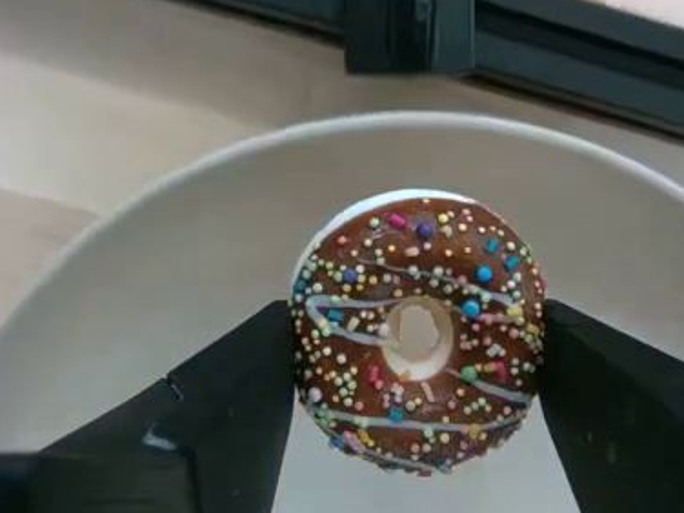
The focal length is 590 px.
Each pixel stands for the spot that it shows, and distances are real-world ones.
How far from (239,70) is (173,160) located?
0.086 ft

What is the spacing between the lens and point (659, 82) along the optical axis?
12.2cm

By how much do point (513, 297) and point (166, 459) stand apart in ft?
0.20

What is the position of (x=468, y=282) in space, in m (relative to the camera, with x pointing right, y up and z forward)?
(0.021, -0.004, 0.096)

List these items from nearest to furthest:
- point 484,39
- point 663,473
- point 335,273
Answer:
point 663,473, point 335,273, point 484,39

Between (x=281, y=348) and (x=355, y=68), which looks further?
(x=355, y=68)

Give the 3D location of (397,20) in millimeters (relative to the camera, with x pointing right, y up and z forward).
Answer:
(11, 46, 112)

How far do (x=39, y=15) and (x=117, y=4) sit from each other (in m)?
0.02

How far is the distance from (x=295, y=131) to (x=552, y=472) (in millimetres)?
100

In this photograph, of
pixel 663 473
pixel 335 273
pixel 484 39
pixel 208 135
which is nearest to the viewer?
pixel 663 473

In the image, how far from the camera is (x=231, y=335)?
3.58 inches

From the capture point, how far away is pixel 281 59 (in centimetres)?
13.8

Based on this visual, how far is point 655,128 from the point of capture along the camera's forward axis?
133 mm

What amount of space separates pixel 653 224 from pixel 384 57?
6.3 centimetres

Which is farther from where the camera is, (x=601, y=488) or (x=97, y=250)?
(x=97, y=250)

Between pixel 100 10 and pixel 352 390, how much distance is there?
10.5 cm

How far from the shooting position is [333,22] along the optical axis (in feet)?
0.39

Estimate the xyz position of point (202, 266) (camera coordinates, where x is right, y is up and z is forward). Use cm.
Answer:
(-3.0, -0.2, 12.8)

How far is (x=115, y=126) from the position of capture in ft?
0.46

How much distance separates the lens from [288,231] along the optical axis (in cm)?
12.8

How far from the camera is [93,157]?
0.14 meters

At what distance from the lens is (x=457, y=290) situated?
9.6 centimetres
